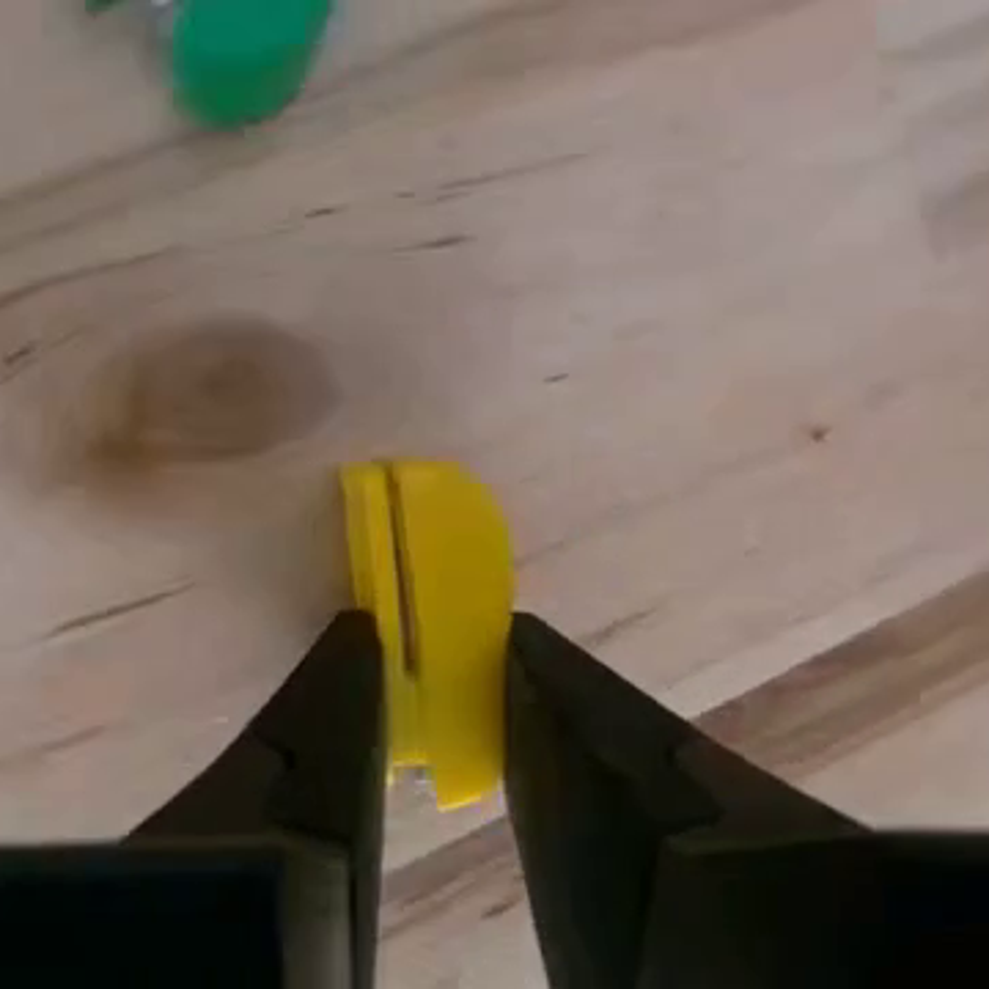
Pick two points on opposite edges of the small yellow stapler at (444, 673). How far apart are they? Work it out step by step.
True size ≈ 3.9 cm
Endpoints: (414, 460), (463, 806)
Apparent size = √((463 - 414)² + (806 - 460)²) = 349 px
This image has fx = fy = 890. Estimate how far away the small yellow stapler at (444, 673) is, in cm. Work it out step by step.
Distance from the camera = focal length × true size / apparent size = 890 × 3.9 / 349 = 9.9 cm
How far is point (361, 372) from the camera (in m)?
0.113
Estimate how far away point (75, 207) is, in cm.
10.4
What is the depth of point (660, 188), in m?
0.121
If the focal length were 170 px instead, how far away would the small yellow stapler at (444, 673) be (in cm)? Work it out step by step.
Distance from the camera = focal length × true size / apparent size = 170 × 3.9 / 349 = 1.9 cm
